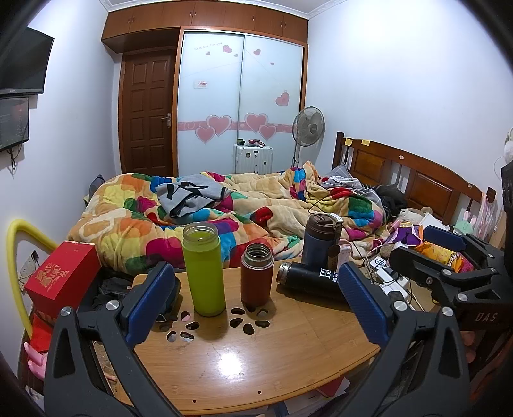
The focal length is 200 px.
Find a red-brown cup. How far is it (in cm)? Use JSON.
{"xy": [256, 274], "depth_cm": 32.8}
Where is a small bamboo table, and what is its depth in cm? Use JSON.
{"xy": [244, 359], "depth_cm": 25.5}
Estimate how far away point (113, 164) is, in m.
2.235
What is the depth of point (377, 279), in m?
0.663
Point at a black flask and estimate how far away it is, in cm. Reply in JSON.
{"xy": [307, 278], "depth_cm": 38.2}
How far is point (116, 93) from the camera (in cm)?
189.5
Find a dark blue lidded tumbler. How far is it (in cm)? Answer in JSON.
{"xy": [321, 240], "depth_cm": 39.7}
